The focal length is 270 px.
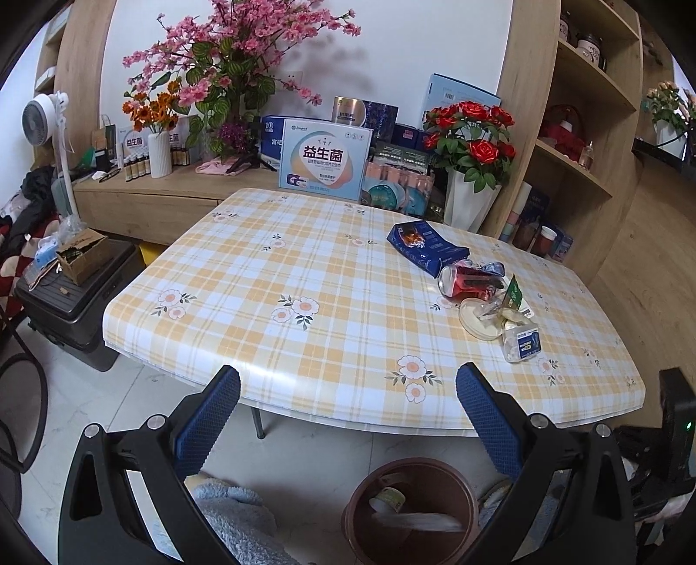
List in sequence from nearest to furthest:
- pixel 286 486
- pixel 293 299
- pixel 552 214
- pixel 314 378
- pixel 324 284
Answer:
pixel 314 378, pixel 293 299, pixel 324 284, pixel 286 486, pixel 552 214

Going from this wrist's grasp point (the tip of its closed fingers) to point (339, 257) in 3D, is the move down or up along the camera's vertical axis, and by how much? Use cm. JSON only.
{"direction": "up", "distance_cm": 9.5}

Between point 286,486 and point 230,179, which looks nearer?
point 286,486

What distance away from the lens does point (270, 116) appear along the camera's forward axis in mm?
848

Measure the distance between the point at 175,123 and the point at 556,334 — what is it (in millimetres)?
1404

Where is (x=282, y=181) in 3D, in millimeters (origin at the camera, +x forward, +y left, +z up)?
(821, 213, 357)

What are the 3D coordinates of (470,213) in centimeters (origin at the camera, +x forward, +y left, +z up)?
(73.5, -37.8, 23.0)

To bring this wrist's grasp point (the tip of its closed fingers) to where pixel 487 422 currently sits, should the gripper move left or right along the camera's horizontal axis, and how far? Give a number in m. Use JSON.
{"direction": "right", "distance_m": 0.051}

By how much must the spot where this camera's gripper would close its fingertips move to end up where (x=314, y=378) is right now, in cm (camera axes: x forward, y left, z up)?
(16.9, 3.7, -7.0)

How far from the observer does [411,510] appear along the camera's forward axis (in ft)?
1.668

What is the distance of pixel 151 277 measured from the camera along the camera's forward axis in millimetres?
368

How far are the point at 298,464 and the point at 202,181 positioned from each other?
0.982 metres

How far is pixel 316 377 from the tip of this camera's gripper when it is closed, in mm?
186

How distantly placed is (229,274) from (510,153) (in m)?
0.803

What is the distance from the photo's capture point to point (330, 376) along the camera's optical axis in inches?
11.98

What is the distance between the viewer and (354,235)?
0.580 meters

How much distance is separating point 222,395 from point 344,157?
791mm

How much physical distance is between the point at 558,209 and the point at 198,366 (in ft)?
4.361

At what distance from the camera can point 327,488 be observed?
0.568 m

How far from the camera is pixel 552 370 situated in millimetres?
356

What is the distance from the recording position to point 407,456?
0.667 meters

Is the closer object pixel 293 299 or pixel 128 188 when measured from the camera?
pixel 293 299

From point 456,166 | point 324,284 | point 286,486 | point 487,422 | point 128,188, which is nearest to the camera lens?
point 487,422

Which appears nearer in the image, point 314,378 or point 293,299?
point 314,378

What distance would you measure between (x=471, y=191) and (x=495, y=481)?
3.015 feet

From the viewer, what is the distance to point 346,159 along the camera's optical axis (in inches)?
29.51

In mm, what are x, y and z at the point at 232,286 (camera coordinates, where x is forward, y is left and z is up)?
(393, 177, 4)
